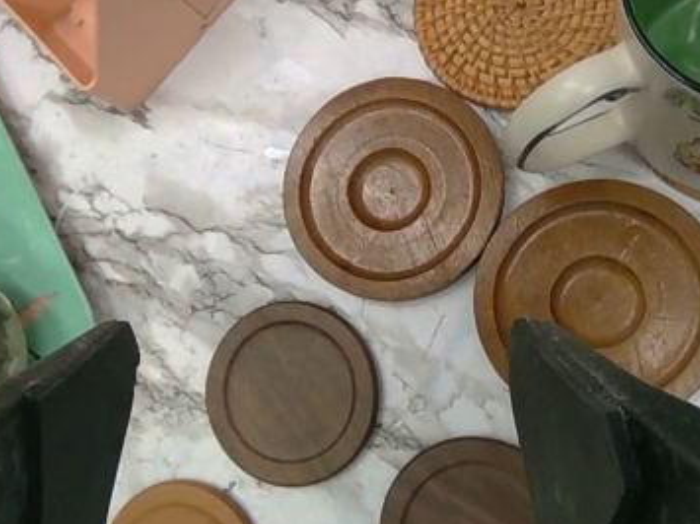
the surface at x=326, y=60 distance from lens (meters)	0.404
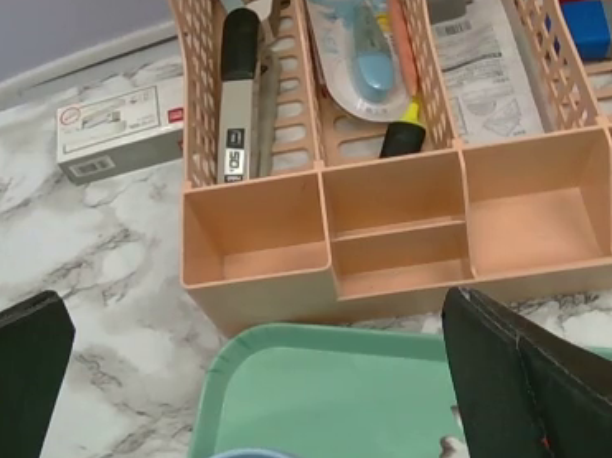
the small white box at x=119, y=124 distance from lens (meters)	0.483
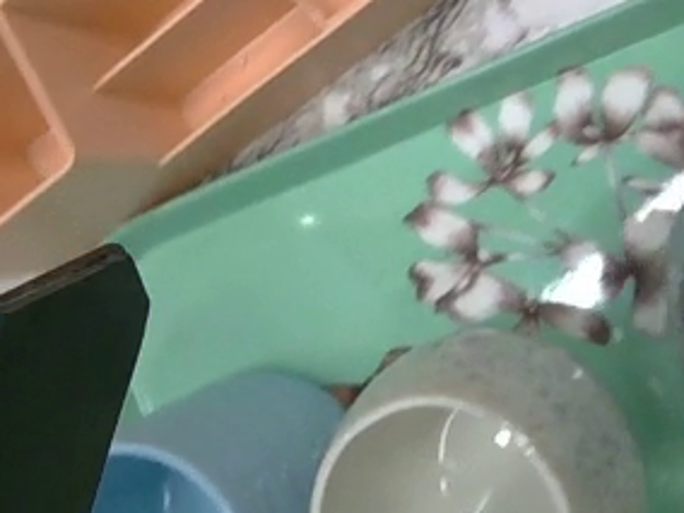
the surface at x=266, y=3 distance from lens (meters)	0.343
